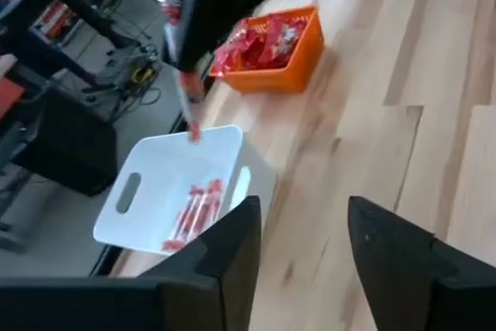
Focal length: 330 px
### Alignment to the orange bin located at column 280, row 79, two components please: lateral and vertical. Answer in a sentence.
Jog 5 mm to the left and 1 mm up.

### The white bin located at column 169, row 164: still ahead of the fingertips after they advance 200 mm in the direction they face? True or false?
true

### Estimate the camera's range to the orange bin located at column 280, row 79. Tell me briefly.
Around 417 mm.

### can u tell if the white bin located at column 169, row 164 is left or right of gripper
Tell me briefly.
From what I can see, left.

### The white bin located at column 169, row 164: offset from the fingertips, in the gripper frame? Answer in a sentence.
The fingertips will meet the white bin located at column 169, row 164 after a gripper-frame move of 160 mm to the left, 114 mm down and 323 mm forward.

